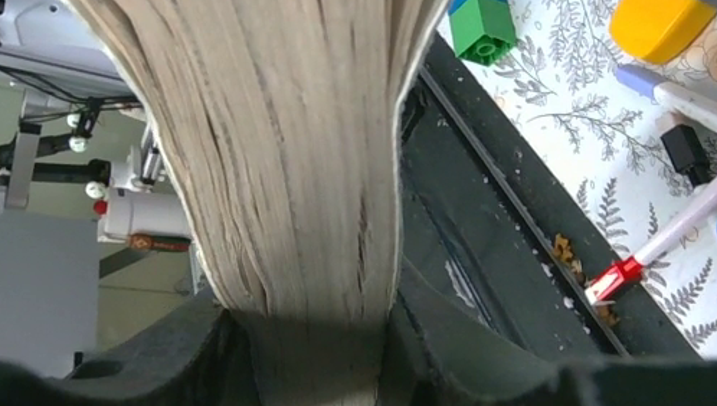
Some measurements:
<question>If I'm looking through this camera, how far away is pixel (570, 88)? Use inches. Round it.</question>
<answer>16 in.</answer>
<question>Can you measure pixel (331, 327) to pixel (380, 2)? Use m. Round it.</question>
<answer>0.05 m.</answer>
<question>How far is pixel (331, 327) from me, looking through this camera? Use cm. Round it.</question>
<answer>11 cm.</answer>
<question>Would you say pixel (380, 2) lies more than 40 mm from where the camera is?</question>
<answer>Yes.</answer>
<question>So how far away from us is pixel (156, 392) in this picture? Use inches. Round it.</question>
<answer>2 in.</answer>
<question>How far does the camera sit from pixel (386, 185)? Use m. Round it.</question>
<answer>0.09 m.</answer>
